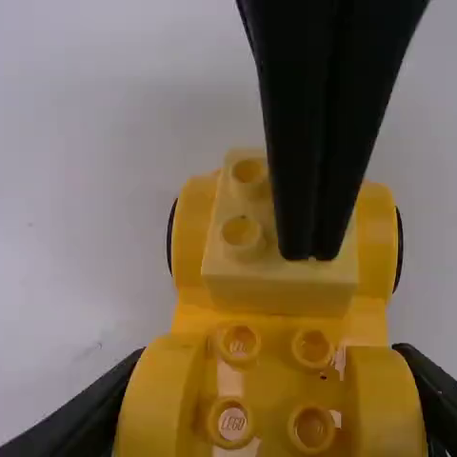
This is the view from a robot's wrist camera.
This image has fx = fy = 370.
For the fingers to point right at the pale block near x=278, y=290, the wrist-cam view says move up.
Measured against the claw, the yellow taxi near x=164, y=399 lies left.
The yellow taxi near x=164, y=399 is at a depth of 3 inches.
